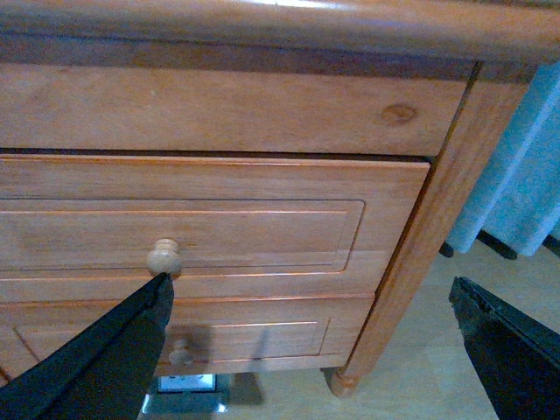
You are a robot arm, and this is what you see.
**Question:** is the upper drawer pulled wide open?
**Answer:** No, it looks shut.

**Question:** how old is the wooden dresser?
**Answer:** Can't tell the dresser's age from a photo.

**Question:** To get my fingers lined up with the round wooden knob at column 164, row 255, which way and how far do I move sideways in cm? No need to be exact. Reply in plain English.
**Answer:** About 9 centimeters to the left, I think.

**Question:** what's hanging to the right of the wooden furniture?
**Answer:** A blue piece of fabric hangs to the right of it.

